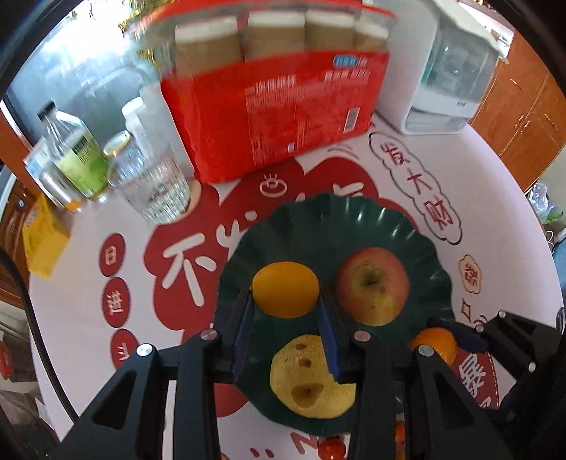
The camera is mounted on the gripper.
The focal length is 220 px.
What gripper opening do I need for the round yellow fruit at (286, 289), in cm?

Approximately 3.4 centimetres

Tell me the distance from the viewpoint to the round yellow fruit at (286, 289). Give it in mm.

Approximately 105 millimetres

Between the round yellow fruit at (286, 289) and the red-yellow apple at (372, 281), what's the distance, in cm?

Approximately 8.0 centimetres

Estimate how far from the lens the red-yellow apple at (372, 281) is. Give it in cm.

Approximately 15.1 centimetres

